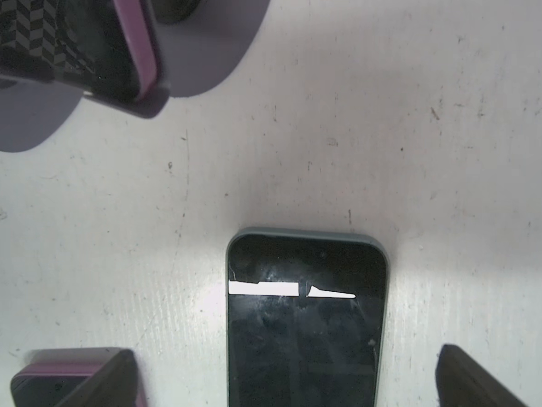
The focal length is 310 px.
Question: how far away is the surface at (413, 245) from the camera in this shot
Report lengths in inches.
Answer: Around 5 inches

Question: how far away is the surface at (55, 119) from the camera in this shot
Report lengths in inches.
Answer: Around 6 inches

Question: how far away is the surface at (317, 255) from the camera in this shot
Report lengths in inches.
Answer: Around 5 inches

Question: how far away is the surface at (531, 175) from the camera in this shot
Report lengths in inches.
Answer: Around 5 inches

